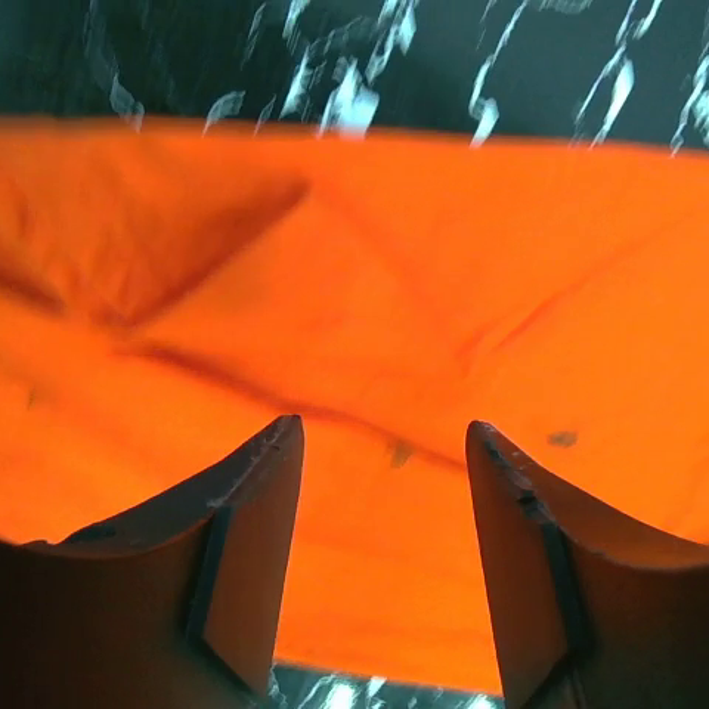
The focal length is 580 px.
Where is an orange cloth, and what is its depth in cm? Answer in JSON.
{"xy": [135, 296], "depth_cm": 19.2}
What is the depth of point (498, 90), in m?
0.232
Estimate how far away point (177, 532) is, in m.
0.074
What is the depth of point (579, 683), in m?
0.070
